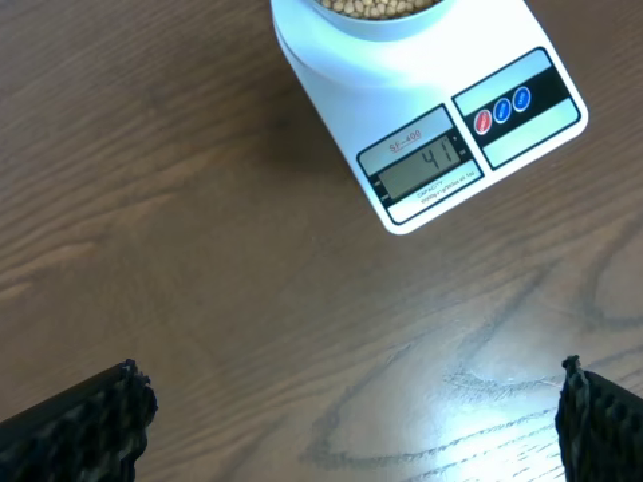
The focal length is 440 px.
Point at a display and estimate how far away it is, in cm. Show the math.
Pixel: (433, 159)
Endpoints: (384, 187), (453, 148)
Size in the image = √((453 - 384)² + (187 - 148)²) = 79 px
Physical size ≈ 5.1 cm
Depth = focal length × physical size / size in the image = 440 × 5.1 / 79 = 28.4 cm
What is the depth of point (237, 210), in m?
0.315
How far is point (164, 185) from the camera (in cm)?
32.2
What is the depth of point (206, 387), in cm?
31.1
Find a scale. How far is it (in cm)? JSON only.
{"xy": [442, 93], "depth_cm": 28.2}
